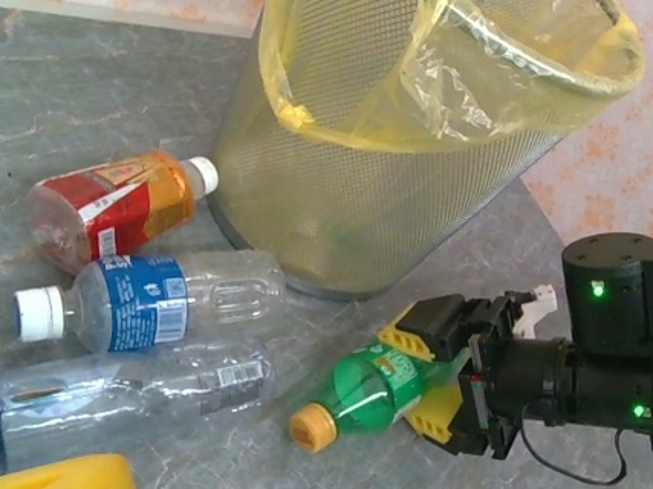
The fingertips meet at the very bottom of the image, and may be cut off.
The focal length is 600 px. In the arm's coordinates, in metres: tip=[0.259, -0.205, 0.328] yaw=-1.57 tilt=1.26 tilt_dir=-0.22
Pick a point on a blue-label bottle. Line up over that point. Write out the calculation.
Blue-label bottle: at (150, 301)
Going straight down, the gripper lands: below the image
Gap right in the image ≈ -0.031 m
Gap up in the image ≈ 0.188 m
Image right, in the arm's axes = (cos(yaw), sin(yaw)) = (cos(-1.57), sin(-1.57)) = (0.001, -1.000)
Image up, in the arm's axes = (-sin(yaw), cos(yaw)) = (1.000, 0.001)
Move = gap right × image right + gap up × image up = -0.031 × (0.001, -1.000) + 0.188 × (1.000, 0.001) = (0.188, 0.031) m
New position = tip + move = (0.259, -0.205) + (0.188, 0.031) = (0.447, -0.174) m
Distance to move = √(0.188² + 0.031²) = 0.191 m
Lined up before the move (within 0.02 m)? 0.191 ≥ 0.02, so no
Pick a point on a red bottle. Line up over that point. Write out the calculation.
Red bottle: at (110, 205)
Going straight down, the gripper lands: below the image
Gap right in the image ≈ -0.075 m
Gap up in the image ≈ 0.246 m
Image right, in the arm's axes = (cos(yaw), sin(yaw)) = (cos(-1.57), sin(-1.57)) = (0.001, -1.000)
Image up, in the arm's axes = (-sin(yaw), cos(yaw)) = (1.000, 0.001)
Move = gap right × image right + gap up × image up = -0.075 × (0.001, -1.000) + 0.246 × (1.000, 0.001) = (0.246, 0.075) m
New position = tip + move = (0.259, -0.205) + (0.246, 0.075) = (0.505, -0.130) m
Distance to move = √(0.246² + 0.075²) = 0.257 m
Lined up before the move (within 0.02 m)? 0.257 ≥ 0.02, so no
